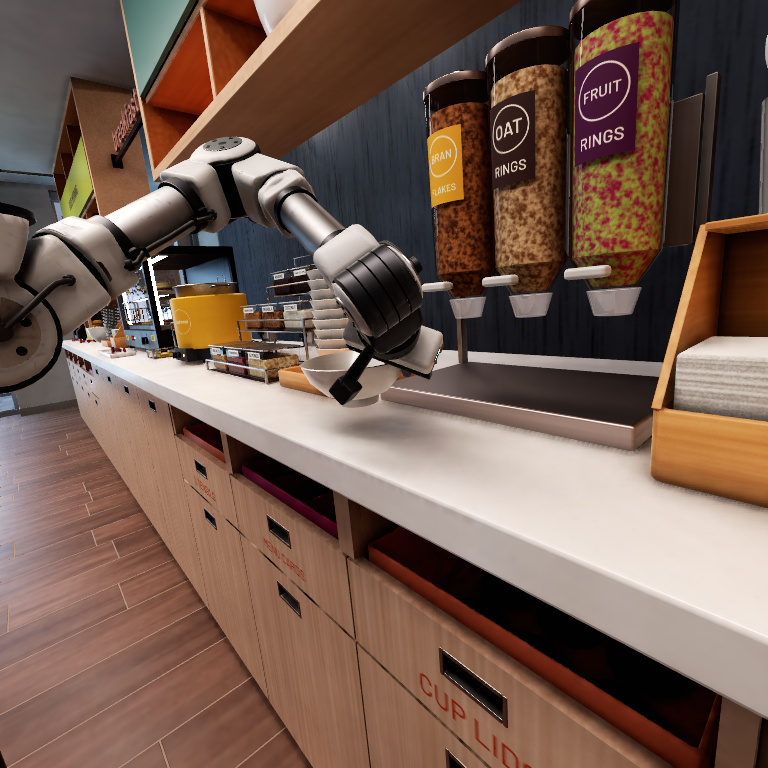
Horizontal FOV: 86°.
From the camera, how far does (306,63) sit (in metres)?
0.956

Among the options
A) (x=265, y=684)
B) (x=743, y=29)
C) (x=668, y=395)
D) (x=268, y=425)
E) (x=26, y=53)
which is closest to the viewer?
(x=668, y=395)

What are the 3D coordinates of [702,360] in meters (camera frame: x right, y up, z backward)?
(0.266, 0.020, -0.343)

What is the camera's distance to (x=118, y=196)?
275.8 cm

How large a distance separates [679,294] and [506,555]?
195.6cm

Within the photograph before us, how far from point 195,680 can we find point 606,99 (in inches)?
67.01

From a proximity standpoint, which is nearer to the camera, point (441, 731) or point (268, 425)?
point (441, 731)

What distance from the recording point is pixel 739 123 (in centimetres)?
154.4

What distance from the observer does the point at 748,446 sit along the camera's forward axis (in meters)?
0.320

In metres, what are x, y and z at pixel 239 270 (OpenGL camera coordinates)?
(-1.805, 1.418, -5.122)

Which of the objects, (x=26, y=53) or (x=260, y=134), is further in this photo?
(x=26, y=53)

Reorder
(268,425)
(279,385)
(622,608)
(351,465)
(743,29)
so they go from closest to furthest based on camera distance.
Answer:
(622,608)
(351,465)
(268,425)
(279,385)
(743,29)

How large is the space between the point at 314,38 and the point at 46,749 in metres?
1.887

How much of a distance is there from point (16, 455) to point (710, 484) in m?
4.848

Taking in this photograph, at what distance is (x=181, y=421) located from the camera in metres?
1.259

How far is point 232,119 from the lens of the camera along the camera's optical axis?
120.8 cm

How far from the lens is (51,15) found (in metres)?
2.020

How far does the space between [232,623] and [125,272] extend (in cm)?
111.5

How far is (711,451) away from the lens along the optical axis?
1.110 feet

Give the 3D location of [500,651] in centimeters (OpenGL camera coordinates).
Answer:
(12.0, -27.5, -42.2)

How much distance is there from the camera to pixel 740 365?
325mm

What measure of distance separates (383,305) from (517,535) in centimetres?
21.3

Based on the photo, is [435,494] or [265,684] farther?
[265,684]
